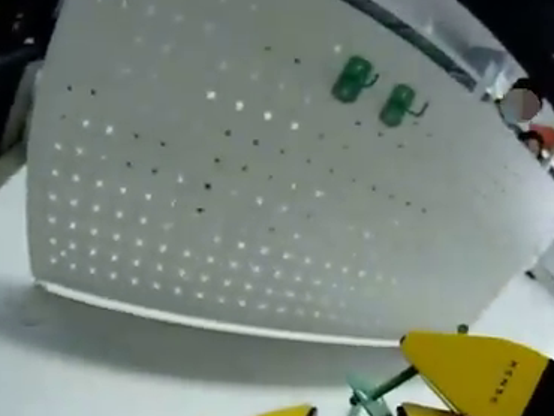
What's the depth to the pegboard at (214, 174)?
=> Somewhere near 28.5 cm.
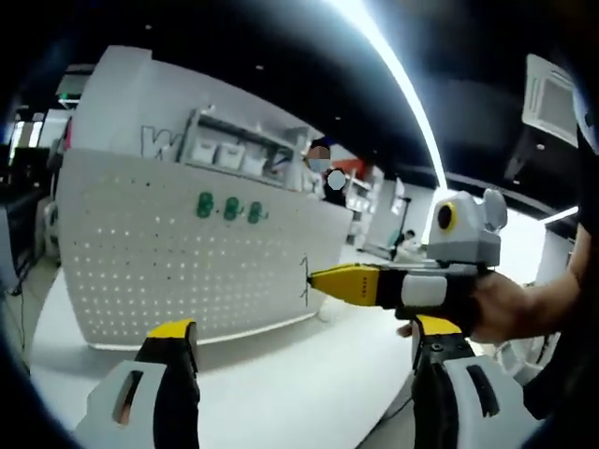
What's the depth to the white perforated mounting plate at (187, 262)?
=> Somewhere near 30.5 cm.
